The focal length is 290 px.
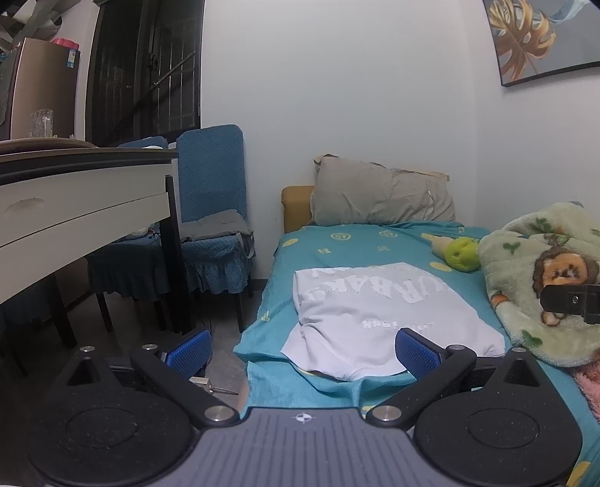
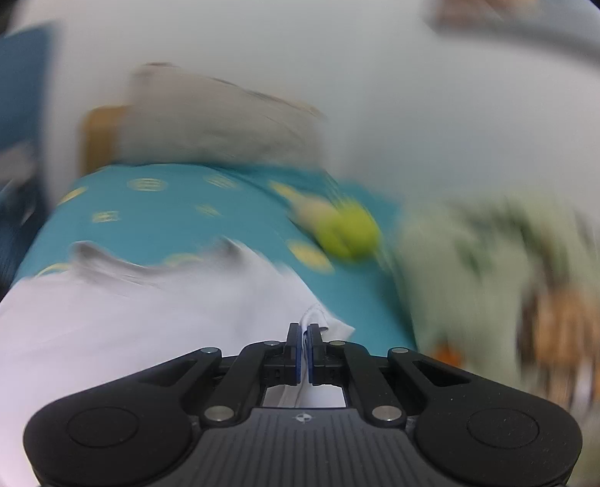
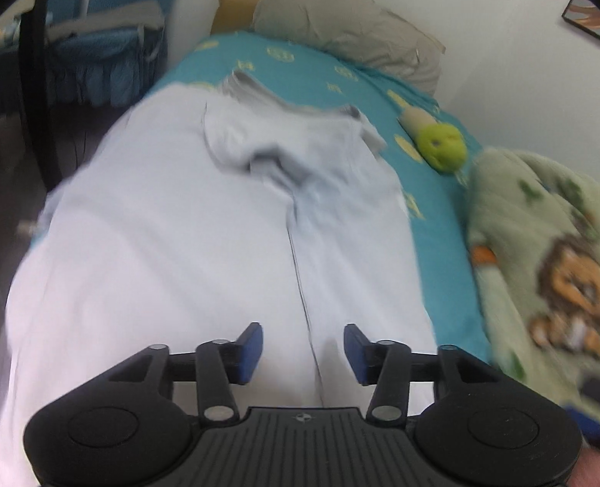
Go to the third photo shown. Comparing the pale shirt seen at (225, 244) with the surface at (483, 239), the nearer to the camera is the pale shirt seen at (225, 244).
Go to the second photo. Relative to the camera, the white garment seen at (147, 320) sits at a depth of 208 mm.
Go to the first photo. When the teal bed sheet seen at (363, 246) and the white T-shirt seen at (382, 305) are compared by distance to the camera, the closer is the white T-shirt.
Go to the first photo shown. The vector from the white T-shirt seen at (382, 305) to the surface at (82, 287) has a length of 1830 mm.
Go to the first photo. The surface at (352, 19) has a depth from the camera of 1199 mm.
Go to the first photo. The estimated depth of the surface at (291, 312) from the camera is 558 mm.
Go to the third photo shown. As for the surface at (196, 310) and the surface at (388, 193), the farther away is the surface at (388, 193).
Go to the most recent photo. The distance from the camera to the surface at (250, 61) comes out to 521 mm.
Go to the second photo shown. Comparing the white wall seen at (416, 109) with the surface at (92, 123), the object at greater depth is the white wall seen at (416, 109).
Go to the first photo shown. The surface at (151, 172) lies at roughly 664 mm from the camera.
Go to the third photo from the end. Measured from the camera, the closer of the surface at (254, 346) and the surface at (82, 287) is the surface at (254, 346).
